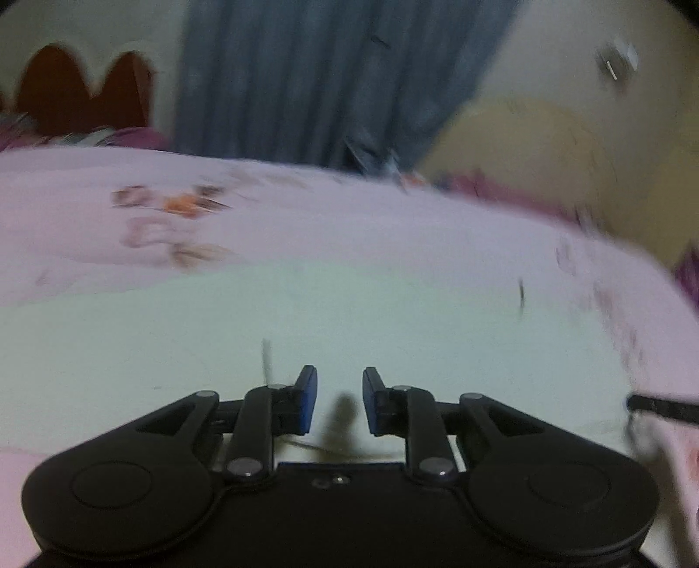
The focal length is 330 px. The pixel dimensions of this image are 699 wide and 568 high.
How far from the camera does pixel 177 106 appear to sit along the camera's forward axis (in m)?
1.121

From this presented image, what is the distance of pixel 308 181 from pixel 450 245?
0.186m

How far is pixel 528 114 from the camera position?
1.310 metres

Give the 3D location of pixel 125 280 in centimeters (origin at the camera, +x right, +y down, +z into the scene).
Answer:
(-15.9, -1.1, 19.8)

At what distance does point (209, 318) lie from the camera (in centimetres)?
19.6

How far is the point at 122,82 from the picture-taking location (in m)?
0.968

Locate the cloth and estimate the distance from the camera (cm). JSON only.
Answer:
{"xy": [306, 315], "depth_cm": 21.9}

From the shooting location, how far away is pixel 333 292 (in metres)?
0.243

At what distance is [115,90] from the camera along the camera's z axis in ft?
3.209

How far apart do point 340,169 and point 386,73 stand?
51.2 cm

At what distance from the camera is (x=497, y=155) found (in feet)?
4.805

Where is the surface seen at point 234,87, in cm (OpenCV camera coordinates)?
(-46.0, -88.7, 111.1)

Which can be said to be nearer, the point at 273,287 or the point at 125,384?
the point at 125,384

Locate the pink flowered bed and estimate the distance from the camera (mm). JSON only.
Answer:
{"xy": [350, 219], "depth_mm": 334}

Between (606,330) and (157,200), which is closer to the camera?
(157,200)

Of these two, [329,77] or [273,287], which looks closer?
[273,287]

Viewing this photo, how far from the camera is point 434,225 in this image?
377 millimetres

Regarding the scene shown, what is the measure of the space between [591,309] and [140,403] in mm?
492

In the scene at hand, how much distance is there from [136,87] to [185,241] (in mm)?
1425
